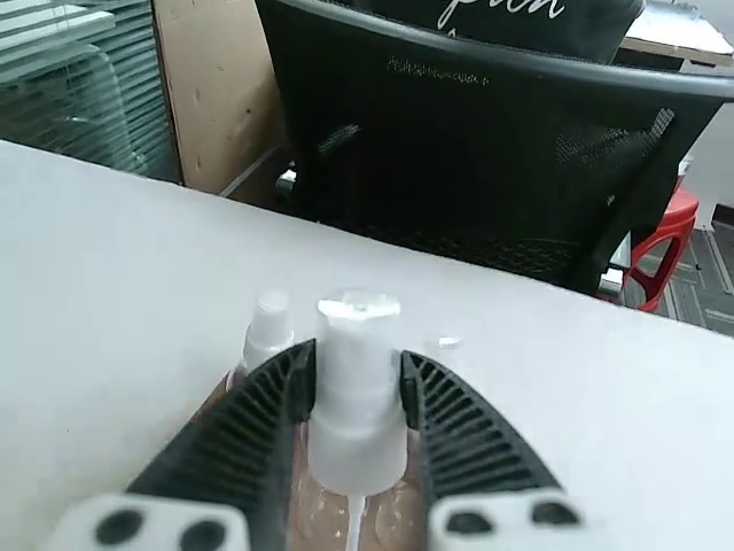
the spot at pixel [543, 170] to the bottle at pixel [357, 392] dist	0.493 m
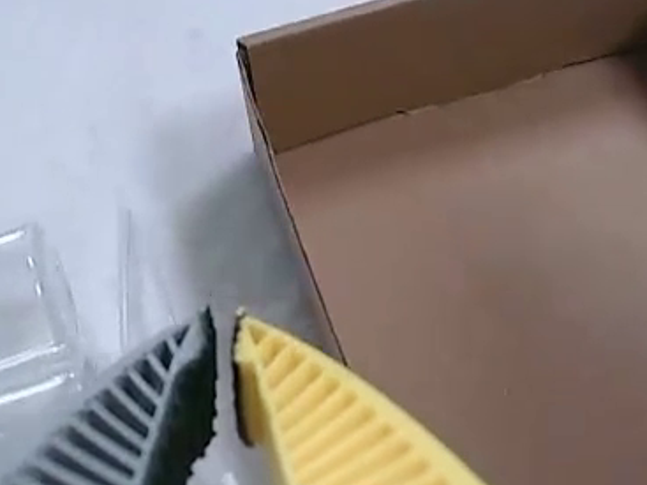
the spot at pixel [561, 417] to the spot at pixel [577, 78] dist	0.120 m
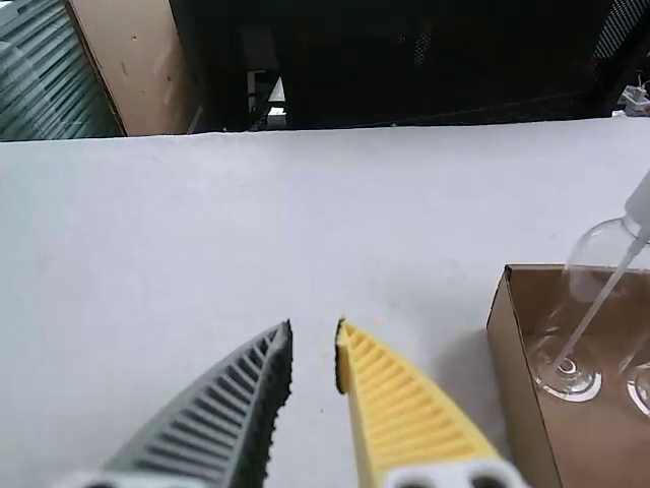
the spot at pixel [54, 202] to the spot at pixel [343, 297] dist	0.208 m
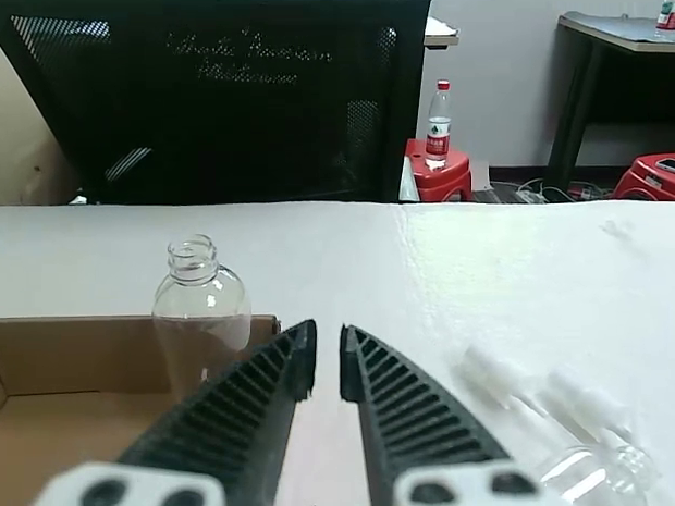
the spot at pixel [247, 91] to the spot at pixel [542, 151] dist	1.650 m
